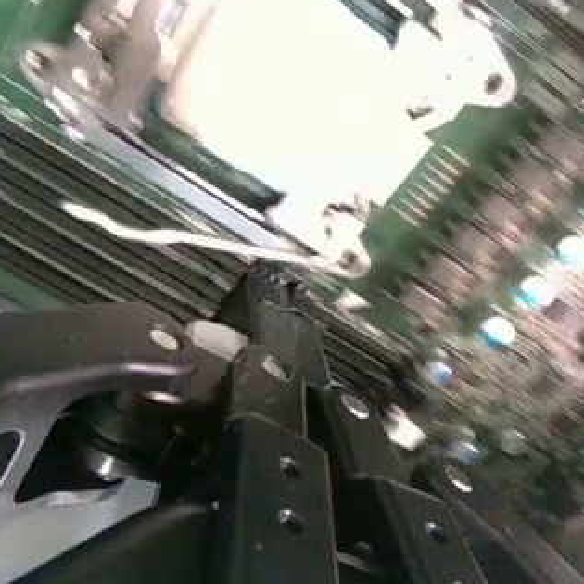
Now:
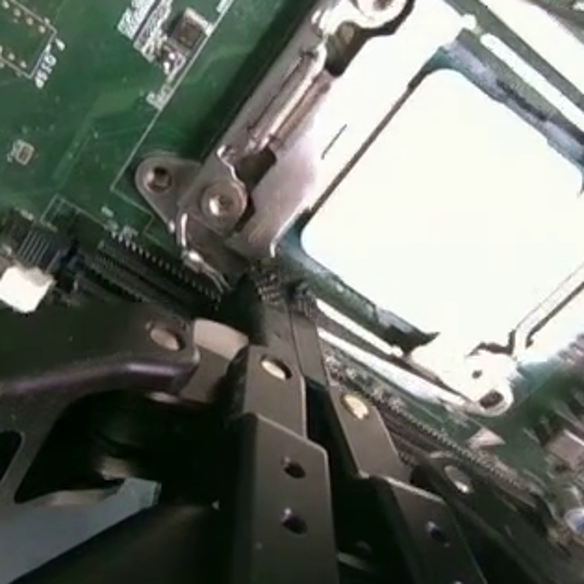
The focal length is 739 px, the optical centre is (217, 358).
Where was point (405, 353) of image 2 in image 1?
[263, 215]
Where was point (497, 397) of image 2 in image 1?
[353, 258]
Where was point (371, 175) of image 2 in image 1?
[207, 46]
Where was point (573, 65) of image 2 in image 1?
out of view
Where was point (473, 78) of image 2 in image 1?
out of view
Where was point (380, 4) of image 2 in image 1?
out of view
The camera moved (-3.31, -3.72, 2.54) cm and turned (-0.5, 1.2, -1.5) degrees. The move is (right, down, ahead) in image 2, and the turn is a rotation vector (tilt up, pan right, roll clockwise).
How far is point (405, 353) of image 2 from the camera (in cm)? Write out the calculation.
Same point in image 1: (263, 215)
Lens distortion: small
With the camera's turn undone = (263, 215) rotated by (0.5, -1.2, 1.5) degrees = (251, 210)
Parallax in x = 251 - 405 = -154 px
Pixels from centre = 251 - 217 = 34 px
Depth = (focal length * move right - pixels from centre * move ahead) / parallax = (739 * (-3.31) - 34 * 2.54) / (-154) = (-2446.09 - 86.36) / (-154) = -2532.45 / (-154) = 16.4 cm
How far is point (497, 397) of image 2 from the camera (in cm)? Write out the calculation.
Same point in image 1: (353, 258)
Lens distortion: small
With the camera's turn undone = (353, 258) rotated by (0.5, -1.2, 1.5) degrees = (340, 255)
Parallax in x = 340 - 497 = -157 px
Pixels from centre = 340 - 217 = 123 px
Depth = (focal length * move right - pixels from centre * move ahead) / parallax = (739 * (-3.31) - 123 * 2.54) / (-157) = (-2446.09 - 312.42) / (-157) = -2758.51 / (-157) = 17.6 cm
